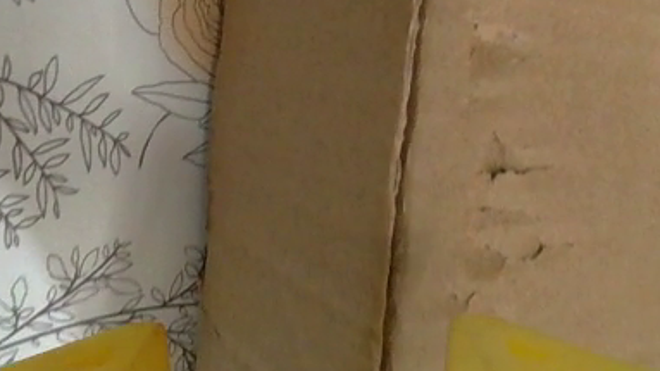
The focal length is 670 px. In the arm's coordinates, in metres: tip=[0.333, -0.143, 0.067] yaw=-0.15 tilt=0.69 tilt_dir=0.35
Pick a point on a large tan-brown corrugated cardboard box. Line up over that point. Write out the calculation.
Large tan-brown corrugated cardboard box: at (529, 80)
Going straight down, the gripper lands at: (157, 250)
Error right in the image ≈ 0.044 m
Error up in the image ≈ 0.035 m
Image right, in the arm's axes = (cos(yaw), sin(yaw)) = (cos(-0.15), sin(-0.15)) = (0.989, -0.149)
Image up, in the arm's axes = (-sin(yaw), cos(yaw)) = (0.149, 0.989)
Move = error right × image right + error up × image up = 0.044 × (0.989, -0.149) + 0.035 × (0.149, 0.989) = (0.049, 0.028) m
Goal = tip + move = (0.333, -0.143) + (0.049, 0.028) = (0.382, -0.115) m
Distance to move = √(0.049² + 0.028²) = 0.056 m
Lined up already (within 0.02 m)? 0.056 ≥ 0.02, so no
